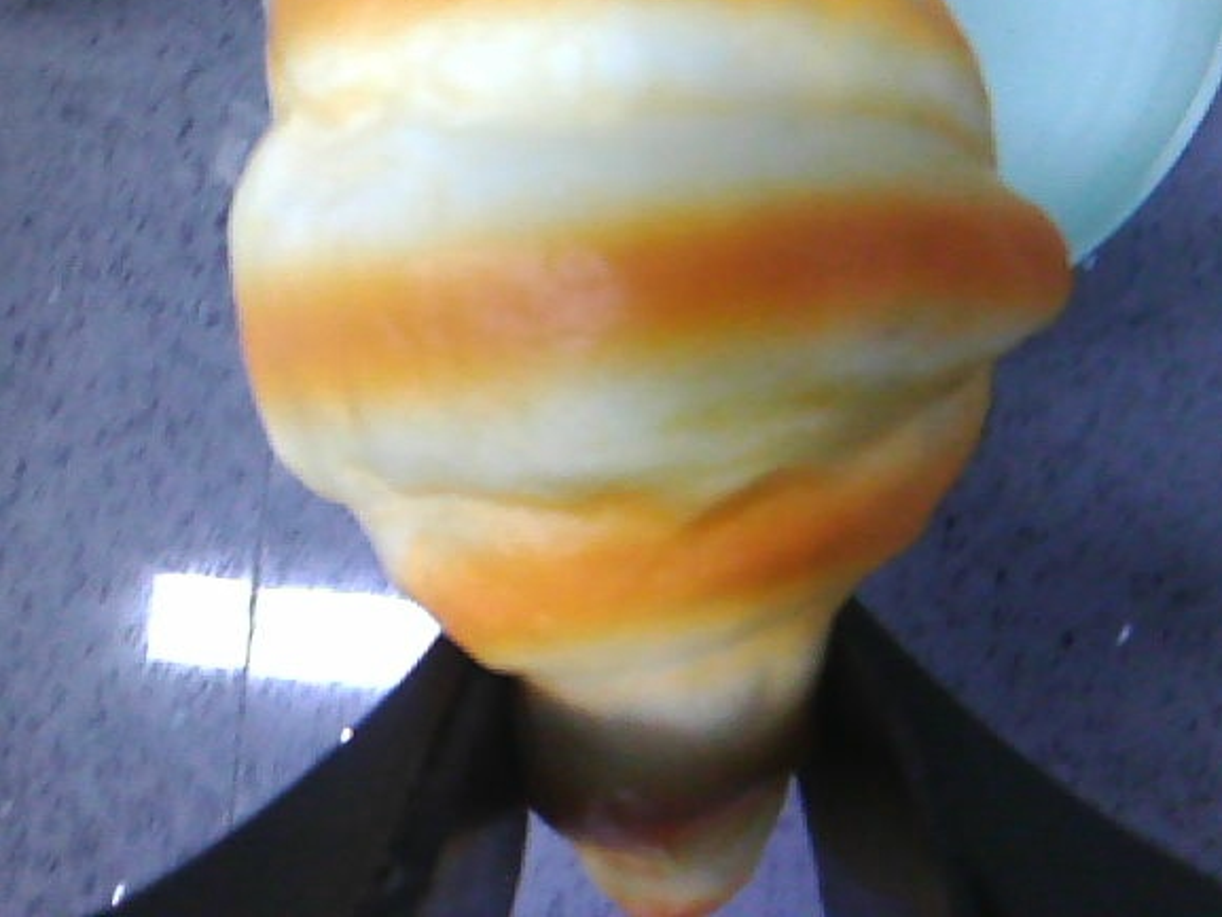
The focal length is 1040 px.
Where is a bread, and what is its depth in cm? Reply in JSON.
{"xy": [638, 265], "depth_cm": 7.1}
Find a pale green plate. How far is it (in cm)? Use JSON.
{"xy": [1100, 11], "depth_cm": 22.4}
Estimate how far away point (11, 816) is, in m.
0.23
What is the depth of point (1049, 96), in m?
0.23
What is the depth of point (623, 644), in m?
0.08
